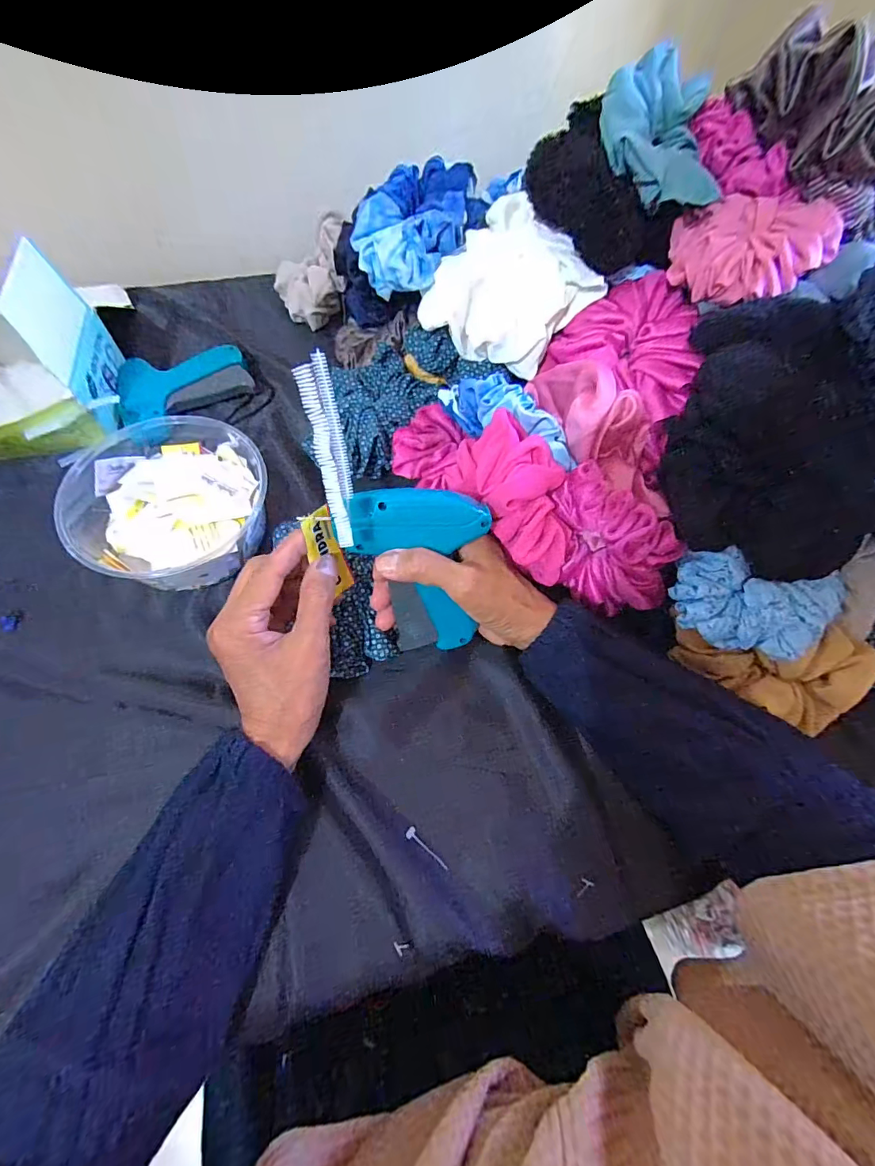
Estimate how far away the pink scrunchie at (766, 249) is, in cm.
31.9
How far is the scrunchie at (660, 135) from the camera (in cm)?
31.8
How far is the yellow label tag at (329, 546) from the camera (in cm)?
31.0
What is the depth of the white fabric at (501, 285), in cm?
37.8
